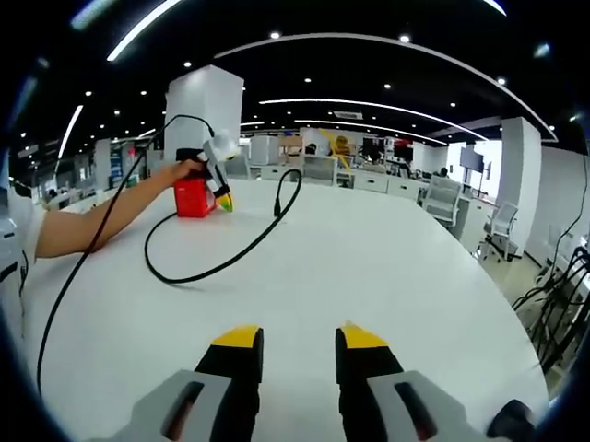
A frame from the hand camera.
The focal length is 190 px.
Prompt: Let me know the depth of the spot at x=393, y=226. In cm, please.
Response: It's roughly 46.2 cm from the lens.

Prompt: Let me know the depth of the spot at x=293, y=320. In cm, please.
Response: It's roughly 18.3 cm from the lens.

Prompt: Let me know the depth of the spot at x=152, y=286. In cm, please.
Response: It's roughly 20.1 cm from the lens.

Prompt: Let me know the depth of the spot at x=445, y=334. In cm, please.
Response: It's roughly 14.8 cm from the lens.

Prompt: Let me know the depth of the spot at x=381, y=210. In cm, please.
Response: It's roughly 59.5 cm from the lens.

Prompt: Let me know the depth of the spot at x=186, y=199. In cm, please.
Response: It's roughly 43.5 cm from the lens.

